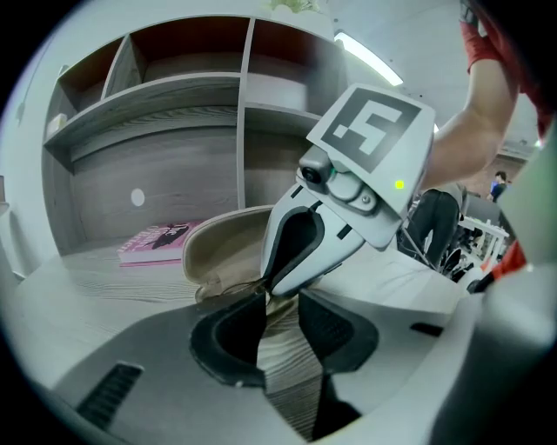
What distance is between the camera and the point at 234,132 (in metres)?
0.292

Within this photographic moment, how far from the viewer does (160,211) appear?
0.958 feet

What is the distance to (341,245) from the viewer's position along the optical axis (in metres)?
0.113

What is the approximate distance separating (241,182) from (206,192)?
16.1 centimetres

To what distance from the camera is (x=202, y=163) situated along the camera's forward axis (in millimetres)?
295

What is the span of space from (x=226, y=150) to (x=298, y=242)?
0.309 meters

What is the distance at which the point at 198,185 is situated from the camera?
310 millimetres

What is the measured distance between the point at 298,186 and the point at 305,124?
21.9 centimetres

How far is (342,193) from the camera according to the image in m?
0.108

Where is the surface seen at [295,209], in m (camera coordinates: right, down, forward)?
(0.016, -0.016, 0.140)

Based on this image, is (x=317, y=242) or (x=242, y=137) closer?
(x=317, y=242)

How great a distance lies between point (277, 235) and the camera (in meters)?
0.144

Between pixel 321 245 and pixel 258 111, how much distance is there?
0.843 feet

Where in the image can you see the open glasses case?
(217,252)

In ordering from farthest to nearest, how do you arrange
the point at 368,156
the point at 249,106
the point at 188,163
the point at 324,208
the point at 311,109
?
1. the point at 311,109
2. the point at 188,163
3. the point at 249,106
4. the point at 324,208
5. the point at 368,156

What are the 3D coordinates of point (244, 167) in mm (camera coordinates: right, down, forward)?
(-96, -154, 333)

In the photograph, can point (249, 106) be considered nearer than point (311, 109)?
Yes

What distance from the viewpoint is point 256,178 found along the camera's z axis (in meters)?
0.354
